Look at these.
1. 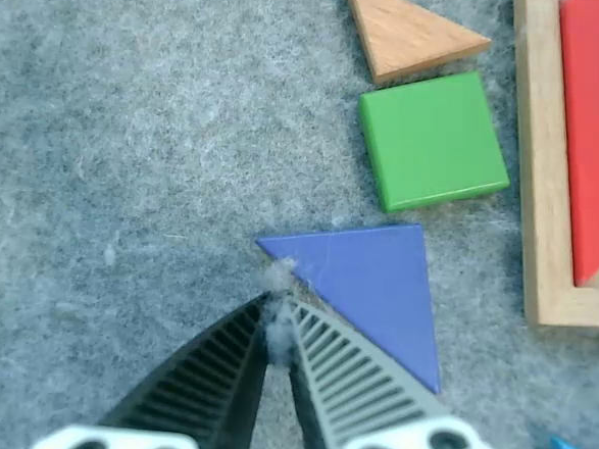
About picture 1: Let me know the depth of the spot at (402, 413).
The spot at (402, 413) sits about 79 mm away.

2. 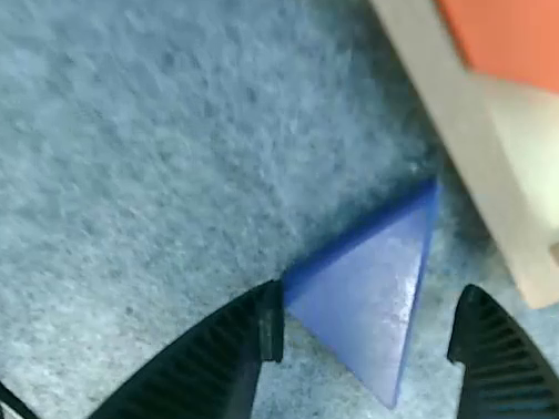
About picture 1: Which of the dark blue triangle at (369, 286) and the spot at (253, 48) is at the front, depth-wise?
The closer one is the dark blue triangle at (369, 286).

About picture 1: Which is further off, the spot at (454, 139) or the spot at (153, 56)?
The spot at (153, 56) is farther.

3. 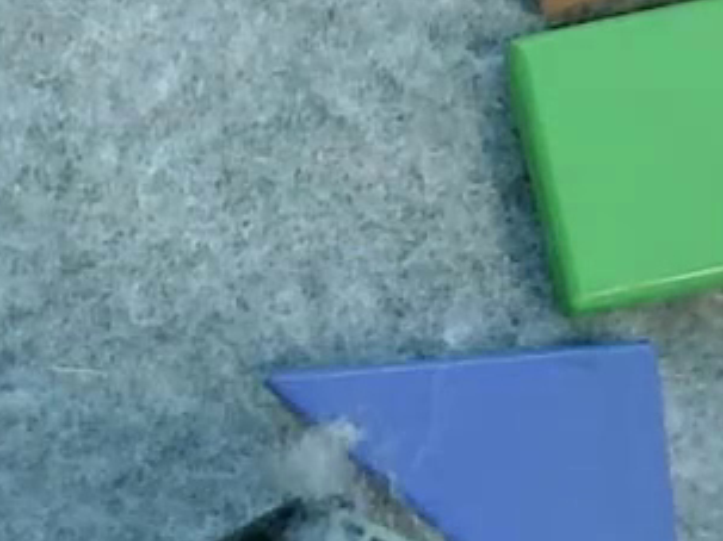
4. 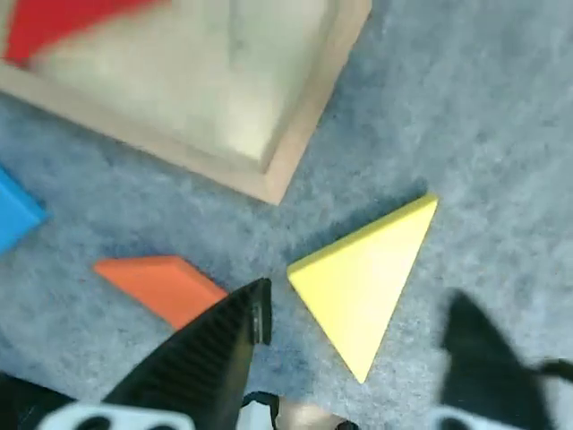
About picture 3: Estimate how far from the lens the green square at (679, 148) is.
Close to 131 mm.

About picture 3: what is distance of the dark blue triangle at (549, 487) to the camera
The camera is 125 mm from the dark blue triangle at (549, 487).

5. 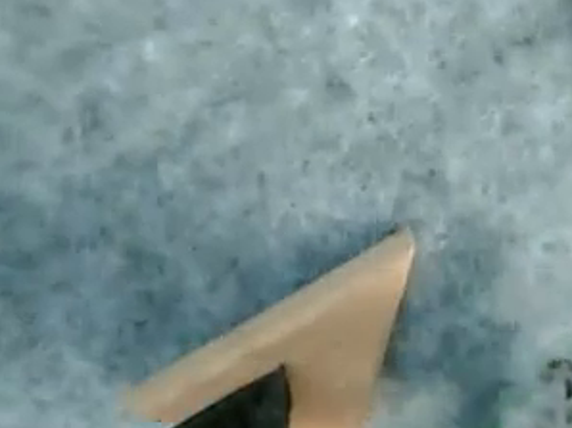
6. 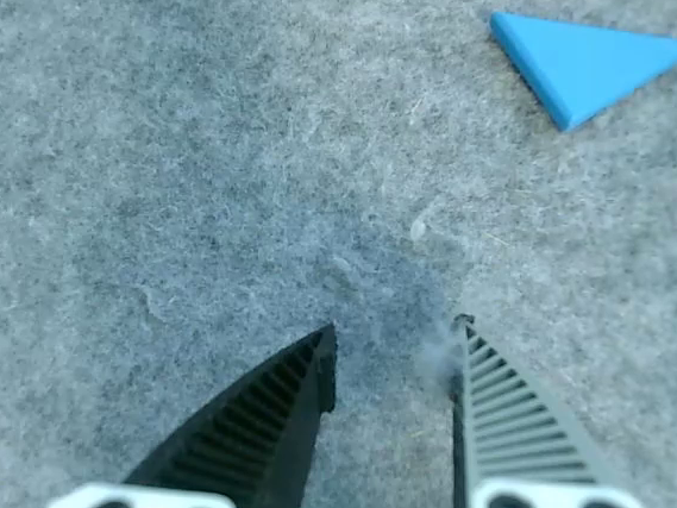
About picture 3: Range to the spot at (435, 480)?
126 mm.

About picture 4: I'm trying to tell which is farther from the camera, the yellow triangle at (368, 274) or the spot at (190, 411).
The yellow triangle at (368, 274) is farther.

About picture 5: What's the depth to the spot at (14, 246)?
Estimated at 119 mm.

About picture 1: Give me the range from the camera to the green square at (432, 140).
Roughly 130 mm from the viewpoint.

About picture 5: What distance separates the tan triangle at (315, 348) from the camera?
The depth is 120 mm.

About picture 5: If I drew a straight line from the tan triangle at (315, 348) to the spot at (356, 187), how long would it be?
About 24 mm, straight-line.

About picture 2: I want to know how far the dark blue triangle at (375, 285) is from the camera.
Estimated at 115 mm.

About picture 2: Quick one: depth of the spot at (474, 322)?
Maybe 102 mm.

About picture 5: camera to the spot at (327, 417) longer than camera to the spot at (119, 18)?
yep

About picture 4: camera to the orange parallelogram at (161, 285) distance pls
Close to 171 mm.

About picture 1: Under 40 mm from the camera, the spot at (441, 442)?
nope

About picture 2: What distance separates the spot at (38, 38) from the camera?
Maybe 104 mm.

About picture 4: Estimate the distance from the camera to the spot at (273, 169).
Maybe 154 mm.

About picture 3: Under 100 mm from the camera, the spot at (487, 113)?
nope

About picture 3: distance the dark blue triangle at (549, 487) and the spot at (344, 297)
That's roughly 36 mm.

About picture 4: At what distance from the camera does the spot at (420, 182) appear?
Its depth is about 163 mm.

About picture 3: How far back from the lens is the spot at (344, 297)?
140 mm or so.

